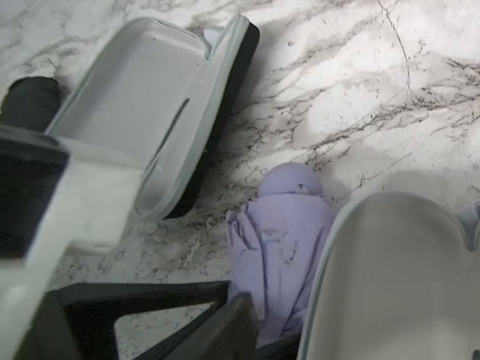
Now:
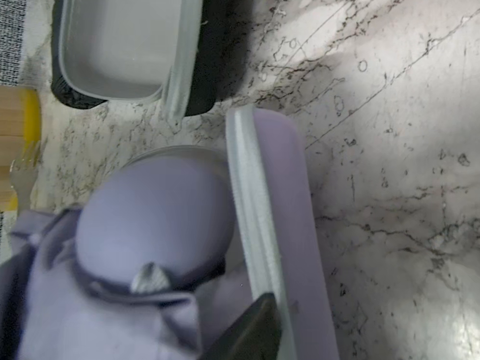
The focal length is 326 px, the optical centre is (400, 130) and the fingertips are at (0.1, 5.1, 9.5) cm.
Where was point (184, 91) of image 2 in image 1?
[174, 199]
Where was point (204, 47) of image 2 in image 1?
[198, 168]
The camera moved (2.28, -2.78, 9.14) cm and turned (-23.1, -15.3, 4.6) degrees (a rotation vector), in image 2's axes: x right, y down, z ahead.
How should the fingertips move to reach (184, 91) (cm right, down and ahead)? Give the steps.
In image 1: (174, 199)
Lens distortion: small
With the camera's turn undone = (174, 199) rotated by (23.1, 15.3, -4.6) degrees = (287, 77)
Shift in x = 287 − 184 = 103 px
Pixels from centre = 287 − 400 = -113 px
Depth = (focal length × move right − pixels from centre × move ahead) ÷ shift = (326 × 2.28 − (-113) × 9.14) ÷ 103 = (743.28 − (-1032.82)) ÷ 103 = 1776.1 ÷ 103 = 17.2 cm
Right of the camera ≈ -11.4 cm
Down from the camera ≈ -1.9 cm
Offset = (right, down, depth) − fingertips = (-11.4, -1.9, 17.2) − (0.1, 5.1, 9.5) = (-11.5, -7.0, 7.7) cm
Between the fingers? no
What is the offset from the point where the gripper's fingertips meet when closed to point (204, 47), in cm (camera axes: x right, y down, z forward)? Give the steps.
In image 1: (198, 168)
Lens distortion: small
With the camera's turn undone = (198, 168) rotated by (23.1, 15.3, -4.6) degrees = (299, 48)
Shift in x = 299 − 204 = 95 px
Pixels from centre = 299 − 400 = -101 px
Depth = (focal length × move right − pixels from centre × move ahead) ÷ shift = (326 × 2.28 − (-101) × 9.14) ÷ 95 = (743.28 − (-923.14)) ÷ 95 = 1666.42 ÷ 95 = 17.5 cm
Right of the camera ≈ -10.5 cm
Down from the camera ≈ -4.2 cm
Offset = (right, down, depth) − fingertips = (-10.5, -4.2, 17.5) − (0.1, 5.1, 9.5) = (-10.6, -9.3, 8.0) cm
Between the fingers? no
